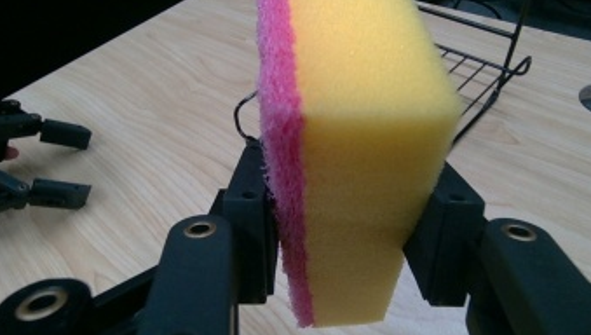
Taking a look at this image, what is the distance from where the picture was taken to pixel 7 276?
0.293 meters

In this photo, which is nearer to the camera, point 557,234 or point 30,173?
point 557,234

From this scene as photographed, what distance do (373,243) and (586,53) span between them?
402 millimetres

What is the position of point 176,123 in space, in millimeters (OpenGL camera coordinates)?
(-119, 45, -384)

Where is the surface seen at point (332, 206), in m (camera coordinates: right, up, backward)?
(0.007, -0.007, -0.072)

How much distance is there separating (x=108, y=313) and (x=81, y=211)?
0.982ft

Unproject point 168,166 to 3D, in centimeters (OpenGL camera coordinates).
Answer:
(-11.4, 0.1, -34.5)

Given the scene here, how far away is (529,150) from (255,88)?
0.261m

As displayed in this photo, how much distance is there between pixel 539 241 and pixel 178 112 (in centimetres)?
37.4

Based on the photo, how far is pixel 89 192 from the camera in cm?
33.8

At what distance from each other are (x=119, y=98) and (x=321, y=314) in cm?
39.6

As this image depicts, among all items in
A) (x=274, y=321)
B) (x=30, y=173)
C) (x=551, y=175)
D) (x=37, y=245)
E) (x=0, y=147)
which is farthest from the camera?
(x=30, y=173)

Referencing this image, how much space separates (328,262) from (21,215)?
1.140 ft

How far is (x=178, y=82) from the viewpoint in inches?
16.95

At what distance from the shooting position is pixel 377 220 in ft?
0.251

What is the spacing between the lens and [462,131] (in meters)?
0.311

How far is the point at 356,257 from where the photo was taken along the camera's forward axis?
8.6 centimetres

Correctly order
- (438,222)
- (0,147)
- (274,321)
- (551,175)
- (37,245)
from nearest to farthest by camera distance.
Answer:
1. (438,222)
2. (274,321)
3. (551,175)
4. (37,245)
5. (0,147)

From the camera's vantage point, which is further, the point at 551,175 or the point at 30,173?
the point at 30,173

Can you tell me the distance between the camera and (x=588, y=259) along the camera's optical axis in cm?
23.1

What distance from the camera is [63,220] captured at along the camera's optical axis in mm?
322

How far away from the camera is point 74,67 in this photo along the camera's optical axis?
1.615ft
